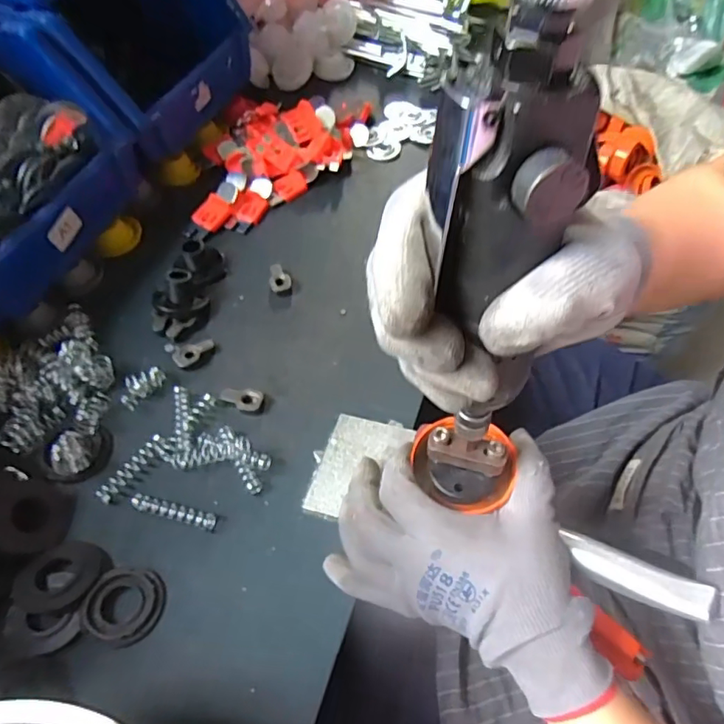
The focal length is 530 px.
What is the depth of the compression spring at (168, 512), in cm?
34.1
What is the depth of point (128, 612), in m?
0.305
